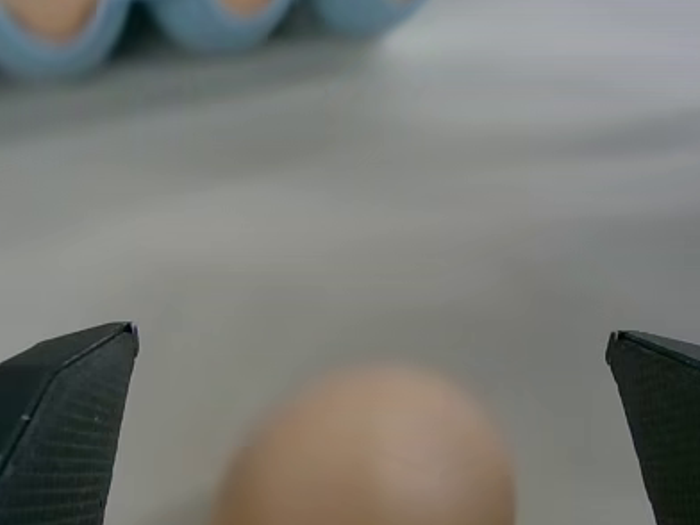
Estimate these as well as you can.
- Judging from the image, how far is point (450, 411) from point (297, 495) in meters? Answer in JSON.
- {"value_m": 0.026}
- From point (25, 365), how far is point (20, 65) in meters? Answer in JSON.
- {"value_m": 0.112}
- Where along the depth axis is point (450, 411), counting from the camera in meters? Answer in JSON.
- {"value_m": 0.096}
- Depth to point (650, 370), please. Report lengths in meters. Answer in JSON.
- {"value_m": 0.093}
